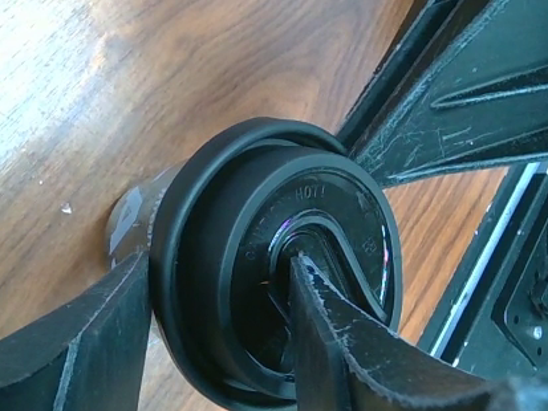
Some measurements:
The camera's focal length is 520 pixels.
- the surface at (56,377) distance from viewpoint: 7.0 cm.
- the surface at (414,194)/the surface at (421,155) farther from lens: The surface at (414,194).
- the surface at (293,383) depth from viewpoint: 14.6 cm.
